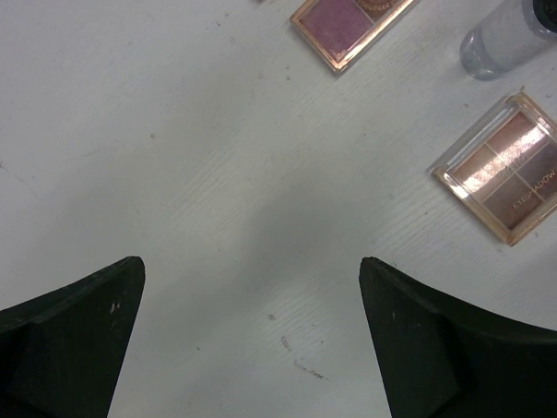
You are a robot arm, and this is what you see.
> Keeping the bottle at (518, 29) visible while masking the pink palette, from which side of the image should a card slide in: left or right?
left
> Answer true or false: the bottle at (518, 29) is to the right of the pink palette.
true
